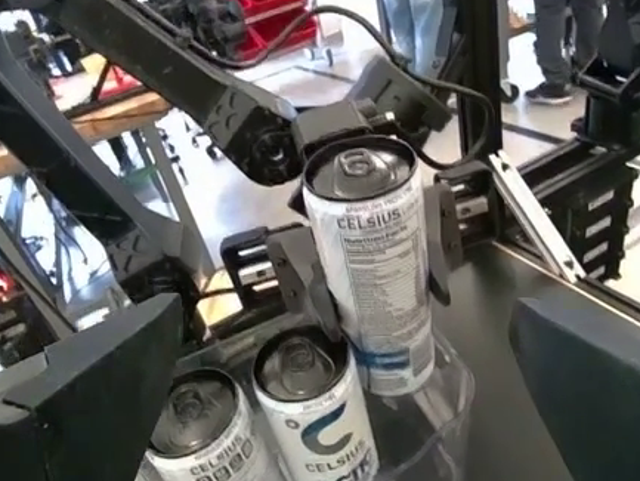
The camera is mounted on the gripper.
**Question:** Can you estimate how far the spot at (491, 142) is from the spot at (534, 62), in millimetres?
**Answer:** 3452

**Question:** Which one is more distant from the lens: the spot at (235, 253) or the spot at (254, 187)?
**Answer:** spot at (254, 187)

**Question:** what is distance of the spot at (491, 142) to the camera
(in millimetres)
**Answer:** 504

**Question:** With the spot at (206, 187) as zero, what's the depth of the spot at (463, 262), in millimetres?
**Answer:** -2495

